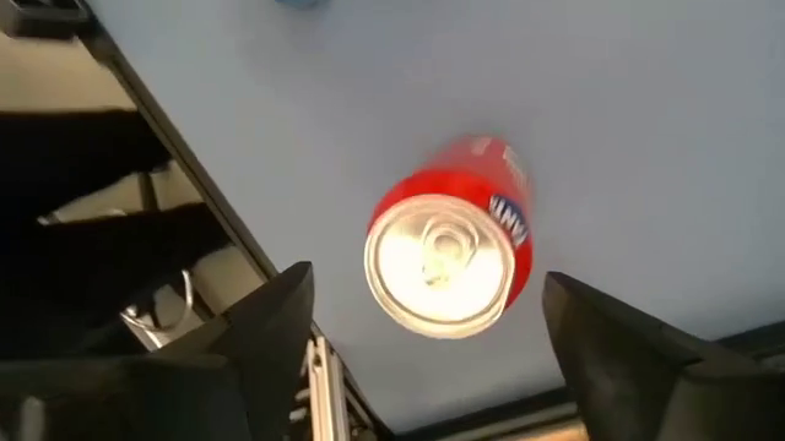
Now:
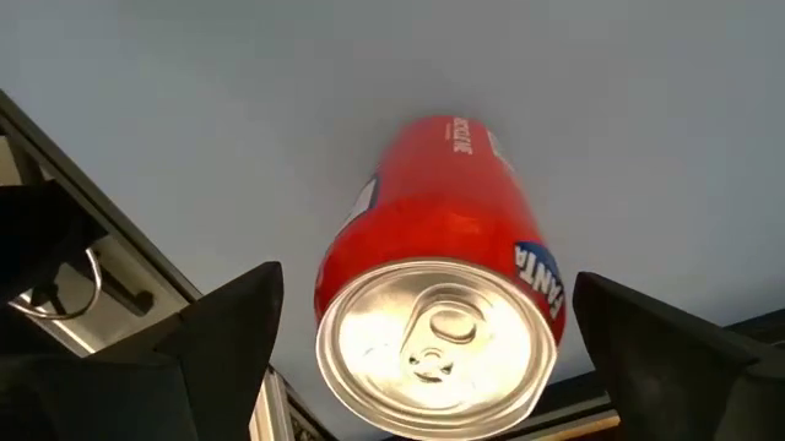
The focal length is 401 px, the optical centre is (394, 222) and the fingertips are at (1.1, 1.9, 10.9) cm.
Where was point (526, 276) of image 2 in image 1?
[496, 212]
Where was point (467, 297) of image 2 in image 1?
[458, 225]
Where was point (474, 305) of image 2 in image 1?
[462, 231]
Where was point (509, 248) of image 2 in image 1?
[488, 197]
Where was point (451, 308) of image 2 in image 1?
[448, 233]
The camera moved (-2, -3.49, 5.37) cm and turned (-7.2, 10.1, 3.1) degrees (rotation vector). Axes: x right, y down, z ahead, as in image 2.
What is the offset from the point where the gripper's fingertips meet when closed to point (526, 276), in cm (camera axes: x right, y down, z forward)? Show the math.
Match in image 1: (496, 212)
Lens distortion: small
Corrected for the turn = (496, 212) rotated by (7.2, -10.1, -3.1) degrees = (422, 159)
Disparity in y = 159 − 276 = -117 px
Pixels from centre = 159 − 222 = -63 px
Depth = (focal length × move down − pixels from centre × move ahead) / disparity = (401 × (-3.49) − (-63) × 5.37) / (-117) = (-1399.49 − (-338.31)) / (-117) = -1061.18 / (-117) = 9.1 cm
Right of the camera = (x − centre x) × depth / focal length = (526 − 394) × 9.1 / 401 = 3.0 cm
Down from the camera = (y − centre y) × depth / focal length = (276 − 222) × 9.1 / 401 = 1.2 cm
Offset = (right, down, depth) − fingertips = (3.0, 1.2, 9.1) − (1.1, 1.9, 10.9) = (1.9, -0.7, -1.8) cm
If I closed now, would that point be between the fingertips? maybe
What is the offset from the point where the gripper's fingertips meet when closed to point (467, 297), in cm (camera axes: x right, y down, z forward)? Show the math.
Match in image 1: (458, 225)
Lens distortion: small
Corrected for the turn = (458, 225) rotated by (7.2, -10.1, -3.1) degrees = (386, 173)
Disparity in y = 173 − 297 = -124 px
Pixels from centre = 173 − 222 = -49 px
Depth = (focal length × move down − pixels from centre × move ahead) / disparity = (401 × (-3.49) − (-49) × 5.37) / (-124) = (-1399.49 − (-263.13)) / (-124) = -1136.36 / (-124) = 9.2 cm
Right of the camera = (x − centre x) × depth / focal length = (467 − 394) × 9.2 / 401 = 1.7 cm
Down from the camera = (y − centre y) × depth / focal length = (297 − 222) × 9.2 / 401 = 1.7 cm
Offset = (right, down, depth) − fingertips = (1.7, 1.7, 9.2) − (1.1, 1.9, 10.9) = (0.6, -0.2, -1.7) cm
If I closed now, would that point be between the fingertips? yes
